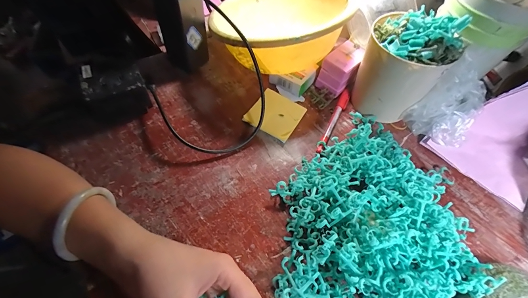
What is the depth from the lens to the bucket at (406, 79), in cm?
36.5
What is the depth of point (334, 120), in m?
0.390
